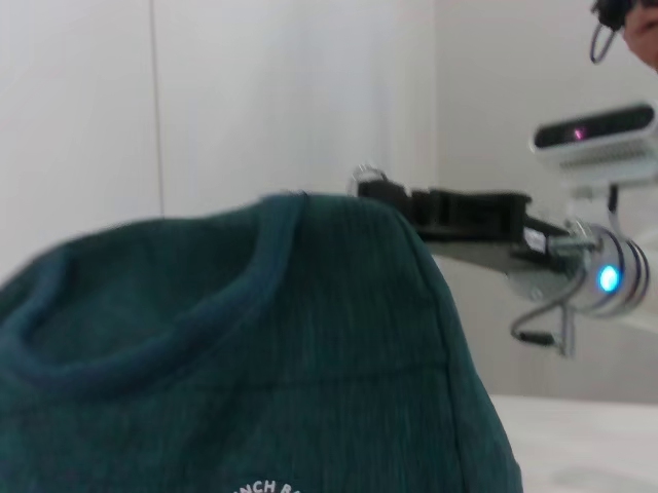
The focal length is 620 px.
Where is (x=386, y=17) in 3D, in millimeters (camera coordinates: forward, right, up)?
(1328, 135, 488)

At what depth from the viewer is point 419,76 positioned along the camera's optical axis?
1549 mm

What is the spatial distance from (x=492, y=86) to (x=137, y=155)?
4.089ft

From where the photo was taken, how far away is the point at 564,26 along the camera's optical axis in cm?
159.1

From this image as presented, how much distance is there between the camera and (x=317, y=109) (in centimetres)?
100.5

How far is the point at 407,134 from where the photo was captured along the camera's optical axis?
4.729 ft

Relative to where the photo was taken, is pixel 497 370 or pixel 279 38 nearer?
pixel 279 38

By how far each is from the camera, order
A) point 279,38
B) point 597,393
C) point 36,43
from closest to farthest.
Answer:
point 36,43 → point 279,38 → point 597,393

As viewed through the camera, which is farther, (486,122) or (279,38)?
(486,122)

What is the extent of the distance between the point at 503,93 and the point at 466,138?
0.143 meters

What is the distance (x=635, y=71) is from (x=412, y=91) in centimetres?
54.8

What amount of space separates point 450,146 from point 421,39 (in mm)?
293

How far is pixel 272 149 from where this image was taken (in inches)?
34.35

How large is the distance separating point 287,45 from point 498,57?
0.912 meters

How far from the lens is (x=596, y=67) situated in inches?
61.48

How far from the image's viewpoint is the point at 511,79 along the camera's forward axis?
163.5cm

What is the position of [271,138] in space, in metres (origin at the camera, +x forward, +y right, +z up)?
(0.871, -0.070, 0.155)

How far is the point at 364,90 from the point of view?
119.8cm

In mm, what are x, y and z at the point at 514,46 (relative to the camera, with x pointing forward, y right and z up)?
(1635, 498, 526)

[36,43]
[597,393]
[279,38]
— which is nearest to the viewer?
[36,43]

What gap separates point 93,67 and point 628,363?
138.9cm

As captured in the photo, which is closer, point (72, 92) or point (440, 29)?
point (72, 92)

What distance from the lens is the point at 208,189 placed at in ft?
2.403
